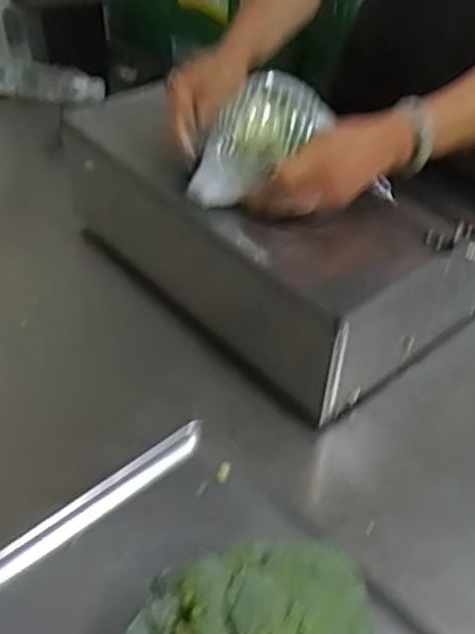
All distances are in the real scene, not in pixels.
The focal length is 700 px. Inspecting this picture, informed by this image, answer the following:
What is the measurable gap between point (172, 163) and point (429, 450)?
0.451 metres

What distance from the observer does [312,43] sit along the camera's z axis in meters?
1.418

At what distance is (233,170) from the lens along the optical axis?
2.503ft

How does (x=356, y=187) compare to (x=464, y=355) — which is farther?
(x=464, y=355)

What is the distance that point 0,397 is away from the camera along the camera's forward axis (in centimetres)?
120.9

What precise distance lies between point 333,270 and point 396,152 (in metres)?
0.154

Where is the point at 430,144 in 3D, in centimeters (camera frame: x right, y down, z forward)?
(22.1, -19.7, 78.4)

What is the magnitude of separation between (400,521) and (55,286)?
72.0 cm

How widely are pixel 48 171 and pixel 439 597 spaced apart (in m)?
1.013

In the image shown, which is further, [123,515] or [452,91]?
[452,91]

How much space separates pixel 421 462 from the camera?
754 mm

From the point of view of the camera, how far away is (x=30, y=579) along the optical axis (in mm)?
537

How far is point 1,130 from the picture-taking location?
1324 mm

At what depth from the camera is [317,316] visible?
2.309ft

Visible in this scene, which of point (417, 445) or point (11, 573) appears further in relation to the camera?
point (417, 445)

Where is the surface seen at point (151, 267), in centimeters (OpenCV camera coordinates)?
(-11.7, -6.9, 99.9)

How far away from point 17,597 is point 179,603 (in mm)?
161

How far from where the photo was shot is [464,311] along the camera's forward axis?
883mm

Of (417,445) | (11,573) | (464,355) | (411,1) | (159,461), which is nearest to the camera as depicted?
(11,573)

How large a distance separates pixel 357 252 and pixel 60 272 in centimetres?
56.1

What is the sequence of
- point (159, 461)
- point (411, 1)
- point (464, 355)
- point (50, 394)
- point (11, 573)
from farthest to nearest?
1. point (50, 394)
2. point (411, 1)
3. point (464, 355)
4. point (159, 461)
5. point (11, 573)

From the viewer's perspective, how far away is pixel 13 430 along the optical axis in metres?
1.208

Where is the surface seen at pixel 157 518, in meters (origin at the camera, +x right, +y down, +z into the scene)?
(-0.062, 0.161, 0.573)
